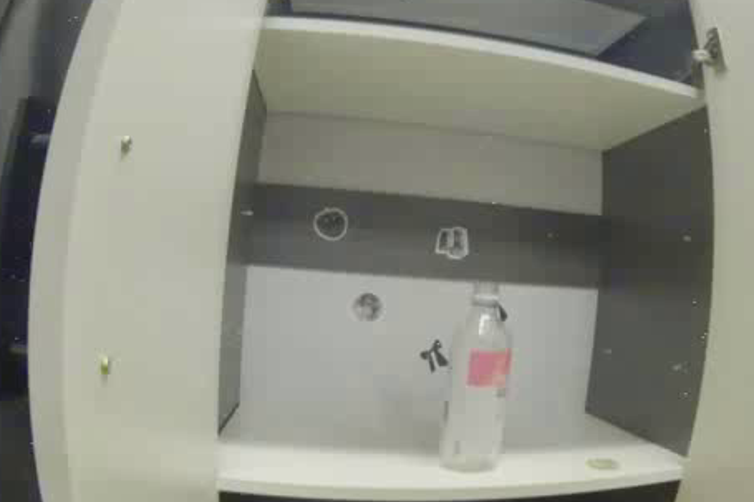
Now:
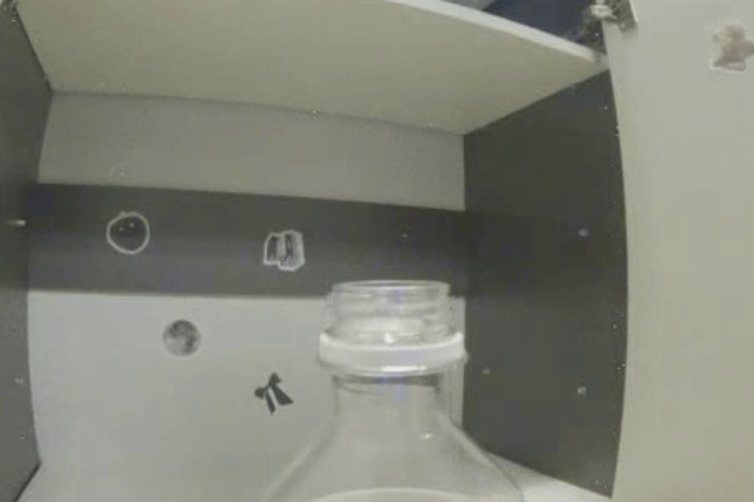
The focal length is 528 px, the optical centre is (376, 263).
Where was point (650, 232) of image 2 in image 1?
[729, 240]
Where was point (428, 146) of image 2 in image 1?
[572, 161]
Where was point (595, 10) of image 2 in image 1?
[697, 54]
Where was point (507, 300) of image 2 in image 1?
[629, 292]
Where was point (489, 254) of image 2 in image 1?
[617, 253]
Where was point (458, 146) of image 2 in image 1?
[597, 161]
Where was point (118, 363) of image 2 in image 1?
[315, 325]
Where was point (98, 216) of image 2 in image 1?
[306, 210]
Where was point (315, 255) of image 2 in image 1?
[477, 248]
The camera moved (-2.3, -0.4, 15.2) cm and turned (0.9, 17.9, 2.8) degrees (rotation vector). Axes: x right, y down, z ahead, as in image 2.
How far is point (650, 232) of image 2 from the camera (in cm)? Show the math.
Same point in image 1: (729, 240)
Lens distortion: too large to triangulate
Depth ≈ 39.4 cm
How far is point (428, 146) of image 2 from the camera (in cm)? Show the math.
Same point in image 1: (572, 161)
Lens distortion: too large to triangulate
Depth ≈ 65.2 cm
